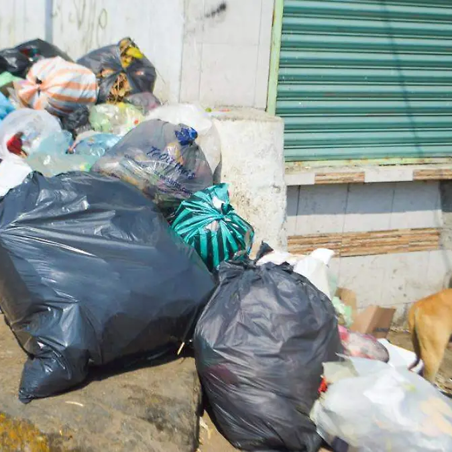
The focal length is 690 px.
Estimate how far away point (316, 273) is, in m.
3.67
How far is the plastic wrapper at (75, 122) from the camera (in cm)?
461.7
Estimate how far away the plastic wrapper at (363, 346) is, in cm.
333.6
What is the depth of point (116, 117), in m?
4.55
